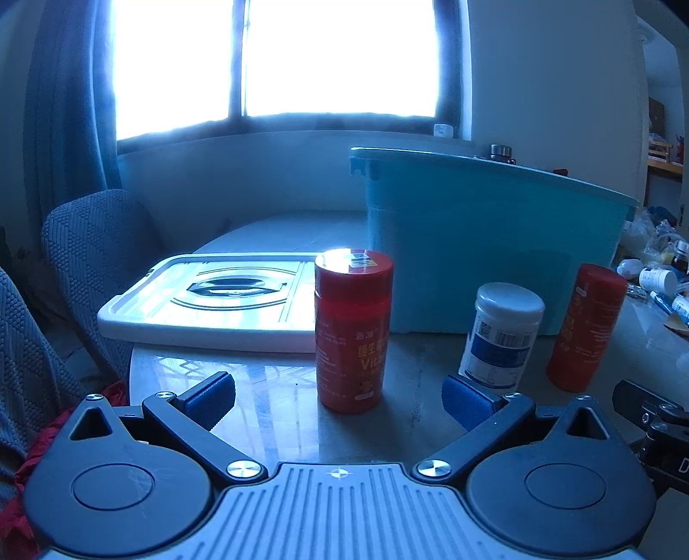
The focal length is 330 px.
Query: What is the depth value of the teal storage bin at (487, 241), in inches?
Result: Estimated at 10.1 in.
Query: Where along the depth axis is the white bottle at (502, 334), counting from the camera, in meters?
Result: Estimated at 0.181 m.
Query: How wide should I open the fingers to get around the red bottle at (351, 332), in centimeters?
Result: 4.6 cm
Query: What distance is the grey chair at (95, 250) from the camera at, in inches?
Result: That's 24.5 in.
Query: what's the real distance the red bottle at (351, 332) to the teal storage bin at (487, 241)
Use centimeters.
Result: approx 15.2 cm
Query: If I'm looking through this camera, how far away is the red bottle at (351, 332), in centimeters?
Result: Around 19.2 cm.
